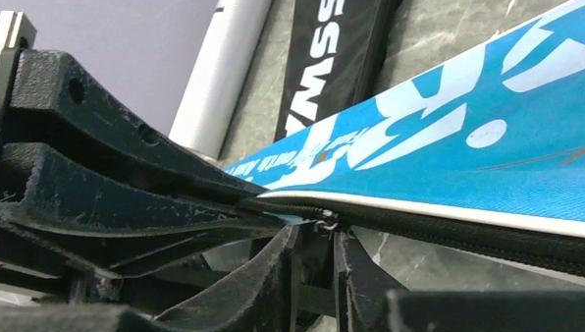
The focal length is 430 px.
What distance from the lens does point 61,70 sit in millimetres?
132

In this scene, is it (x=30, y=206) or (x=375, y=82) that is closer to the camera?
(x=30, y=206)

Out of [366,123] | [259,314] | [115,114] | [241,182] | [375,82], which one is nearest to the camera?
[259,314]

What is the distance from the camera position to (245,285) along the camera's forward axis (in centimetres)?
9.0

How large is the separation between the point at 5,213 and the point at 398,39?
12.58 inches

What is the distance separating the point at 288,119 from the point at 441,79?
0.193 metres

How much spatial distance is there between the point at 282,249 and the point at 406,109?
0.167 metres

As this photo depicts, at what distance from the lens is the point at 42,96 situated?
0.422ft

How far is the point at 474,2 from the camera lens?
30.6cm

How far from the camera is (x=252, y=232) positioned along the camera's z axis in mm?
195

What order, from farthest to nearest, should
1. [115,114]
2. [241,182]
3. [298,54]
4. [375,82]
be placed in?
[298,54], [375,82], [241,182], [115,114]

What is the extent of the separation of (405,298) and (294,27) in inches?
19.32

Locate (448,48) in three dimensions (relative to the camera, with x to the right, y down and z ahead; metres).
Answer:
(0.117, -0.088, 0.312)

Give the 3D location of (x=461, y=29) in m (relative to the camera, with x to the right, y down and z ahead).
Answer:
(0.126, -0.101, 0.308)

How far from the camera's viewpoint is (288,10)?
1.805 feet

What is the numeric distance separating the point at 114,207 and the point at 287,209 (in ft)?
0.218

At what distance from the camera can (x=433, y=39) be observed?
32.9cm

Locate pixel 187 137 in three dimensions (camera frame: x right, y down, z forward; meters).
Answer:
(-0.125, -0.035, 0.534)

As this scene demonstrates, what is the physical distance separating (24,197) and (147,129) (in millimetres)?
57

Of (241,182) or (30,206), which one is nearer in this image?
(30,206)

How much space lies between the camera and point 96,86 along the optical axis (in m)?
0.147

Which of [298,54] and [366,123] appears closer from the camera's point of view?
[366,123]

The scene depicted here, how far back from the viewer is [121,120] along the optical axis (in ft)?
0.510
